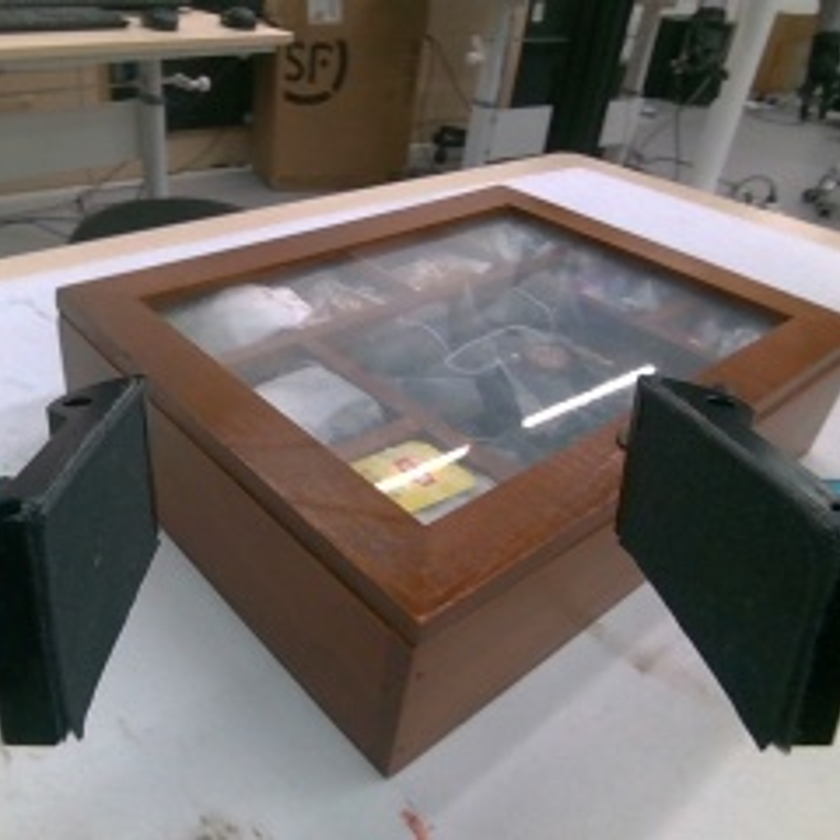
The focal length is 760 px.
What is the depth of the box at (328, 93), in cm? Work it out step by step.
Actual span ≈ 56.7 cm
Edge pixels: (256, 91), (413, 97)
Apparent span = √((413 − 256)² + (97 − 91)²) = 157 px
Depth = focal length × actual span / apparent span = 760 × 56.7 / 157 = 274.5 cm
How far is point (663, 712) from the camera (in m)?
0.22
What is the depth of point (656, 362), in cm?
28.7
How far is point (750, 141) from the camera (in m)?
3.54
